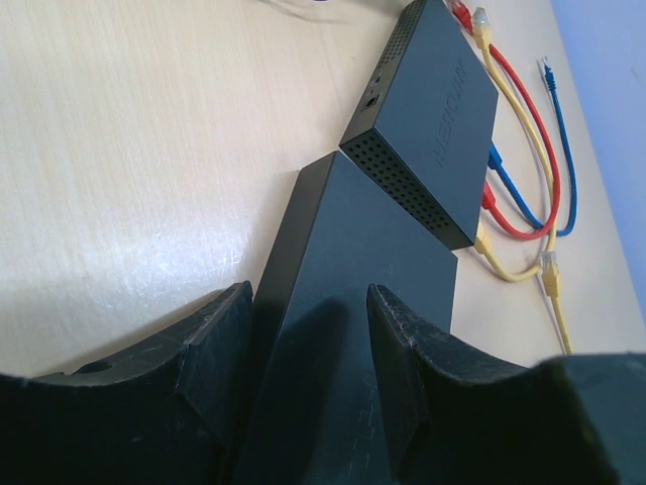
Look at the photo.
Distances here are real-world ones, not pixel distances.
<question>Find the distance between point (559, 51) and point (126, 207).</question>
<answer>~712 mm</answer>
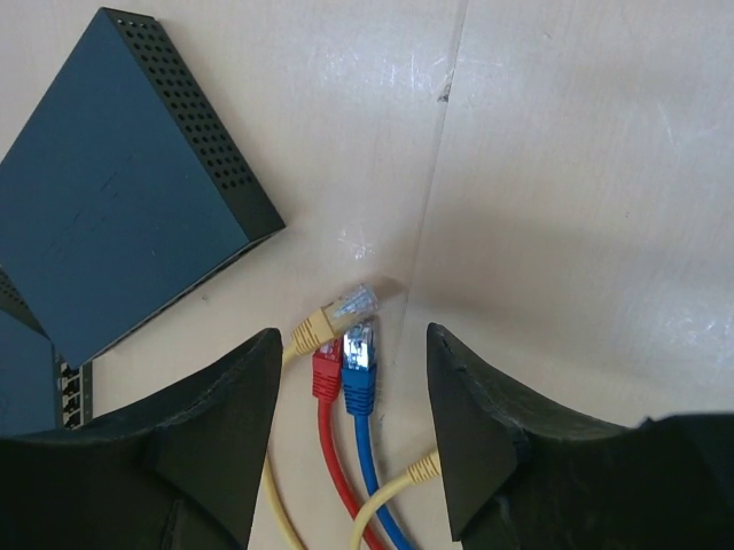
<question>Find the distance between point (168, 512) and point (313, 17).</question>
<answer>~152 mm</answer>
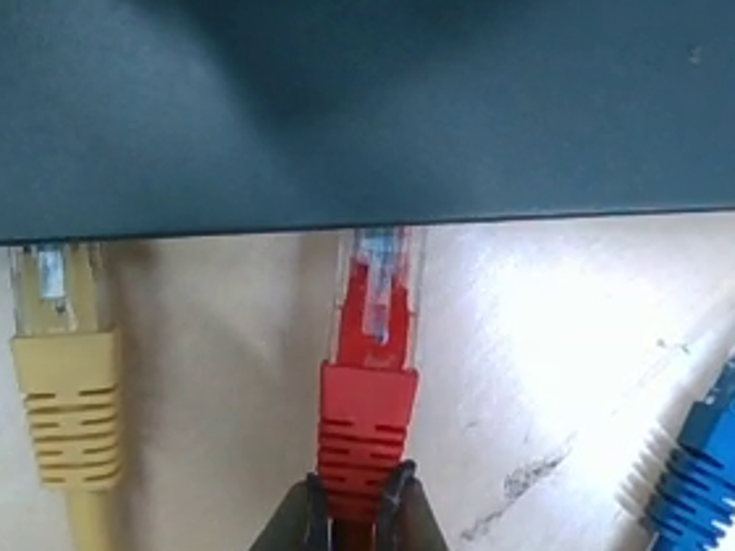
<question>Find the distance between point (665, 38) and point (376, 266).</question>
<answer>~47 mm</answer>
